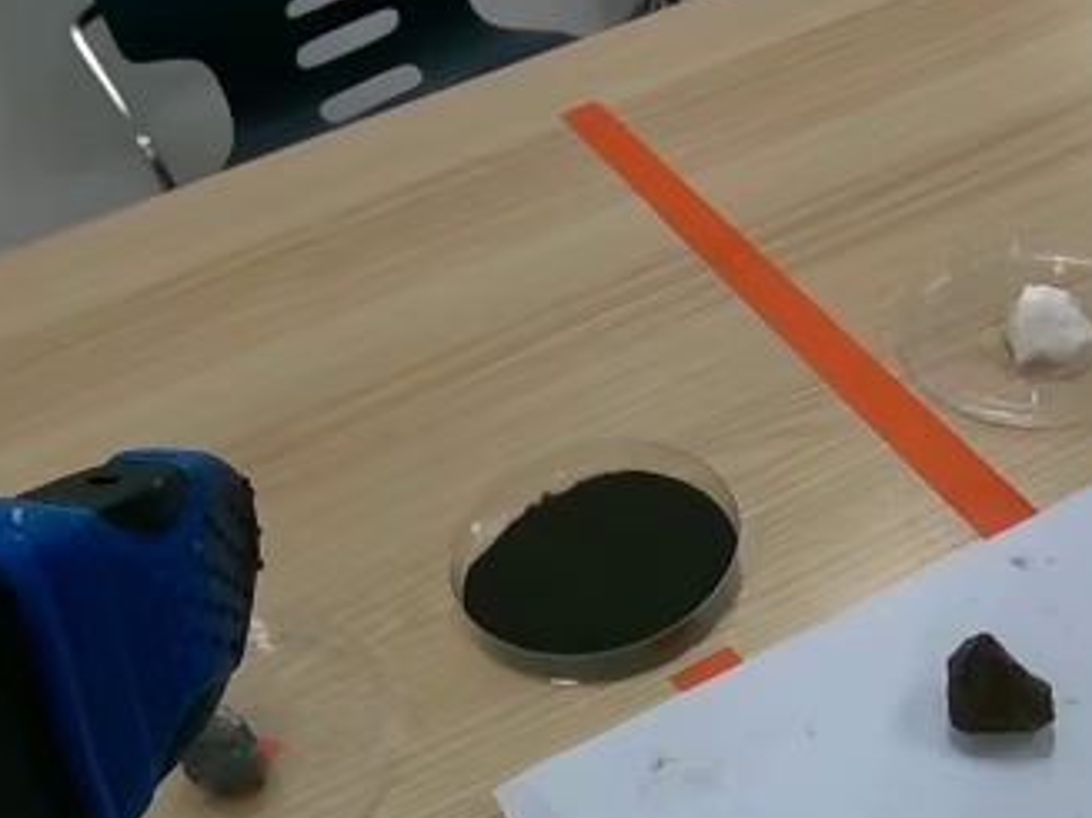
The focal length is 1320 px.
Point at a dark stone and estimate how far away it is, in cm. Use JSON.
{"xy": [996, 699], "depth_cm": 32.6}
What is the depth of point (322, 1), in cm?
118.0
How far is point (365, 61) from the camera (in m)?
1.25
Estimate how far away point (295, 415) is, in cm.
47.1
